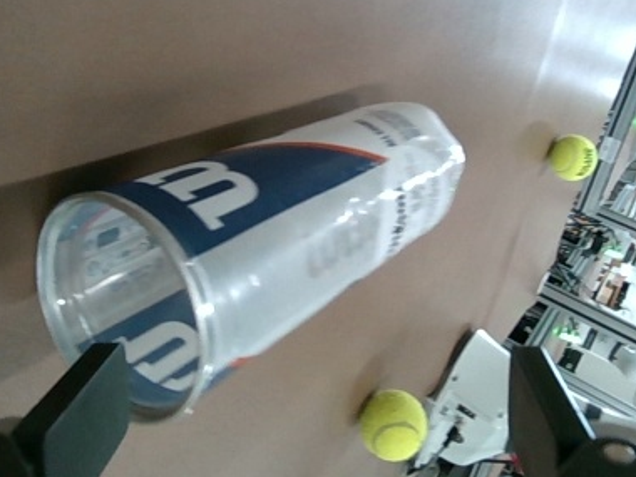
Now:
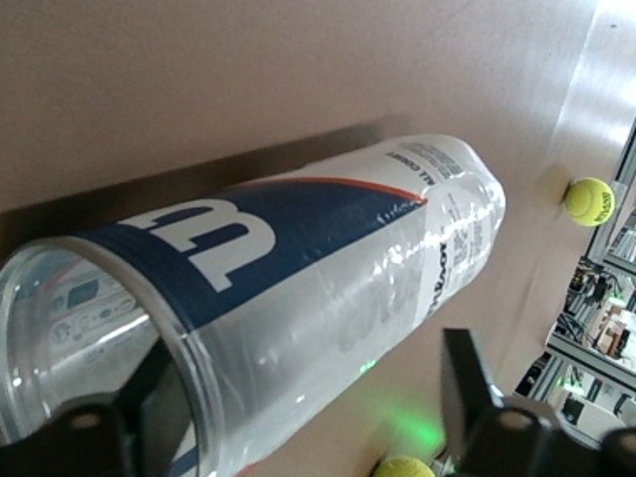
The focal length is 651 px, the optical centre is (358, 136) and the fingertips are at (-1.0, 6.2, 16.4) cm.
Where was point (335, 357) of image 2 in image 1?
[305, 281]
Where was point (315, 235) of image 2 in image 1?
[289, 188]
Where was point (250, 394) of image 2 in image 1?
[237, 306]
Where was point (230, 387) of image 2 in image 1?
[222, 301]
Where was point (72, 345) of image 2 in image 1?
[102, 277]
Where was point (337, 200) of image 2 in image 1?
[308, 160]
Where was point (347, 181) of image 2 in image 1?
[317, 145]
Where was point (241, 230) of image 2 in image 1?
[230, 184]
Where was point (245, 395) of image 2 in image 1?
[233, 307]
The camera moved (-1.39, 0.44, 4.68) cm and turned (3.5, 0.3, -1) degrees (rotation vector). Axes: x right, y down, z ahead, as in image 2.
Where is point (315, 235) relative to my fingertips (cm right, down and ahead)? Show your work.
In image 1: (289, 188)
Lens distortion: small
Corrected for the turn = (289, 188) rotated by (-3.5, -0.3, 1) degrees = (284, 227)
Disparity in x = 284 − 315 = -31 px
Pixels from centre = 284 − 358 = -74 px
Depth = (focal length × move right − pixels from centre × move ahead) / disparity = (651 × (-1.39) − (-74) × 4.68) / (-31) = (-904.89 − (-346.32)) / (-31) = -558.57 / (-31) = 18.0 cm
Right of the camera = (x − centre x) × depth / focal length = (315 − 358) × 18.0 / 651 = -1.2 cm
Down from the camera = (y − centre y) × depth / focal length = (235 − 136) × 18.0 / 651 = 2.7 cm
Offset = (right, down, depth) − fingertips = (-1.2, 2.7, 18.0) − (-1.0, 6.2, 16.4) = (-0.2, -3.5, 1.6) cm
Is that point where the fingertips would close? no
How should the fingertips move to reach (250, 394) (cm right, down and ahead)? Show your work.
In image 1: (237, 306)
Lens distortion: small
Corrected for the turn = (237, 306) rotated by (-3.5, -0.3, 1) degrees = (228, 347)
Disparity in y = 347 − 394 = -47 px
Pixels from centre = 347 − 136 = 211 px
Depth = (focal length × move down − pixels from centre × move ahead) / disparity = (651 × 0.44 − 211 × 4.68) / (-47) = (286.44 − 987.48) / (-47) = -701.04 / (-47) = 14.9 cm
Right of the camera = (x − centre x) × depth / focal length = (250 − 358) × 14.9 / 651 = -2.5 cm
Down from the camera = (y − centre y) × depth / focal length = (394 − 136) × 14.9 / 651 = 5.9 cm
Offset = (right, down, depth) − fingertips = (-2.5, 5.9, 14.9) − (-1.0, 6.2, 16.4) = (-1.5, -0.3, -1.5) cm
Is that point where the fingertips would close? yes
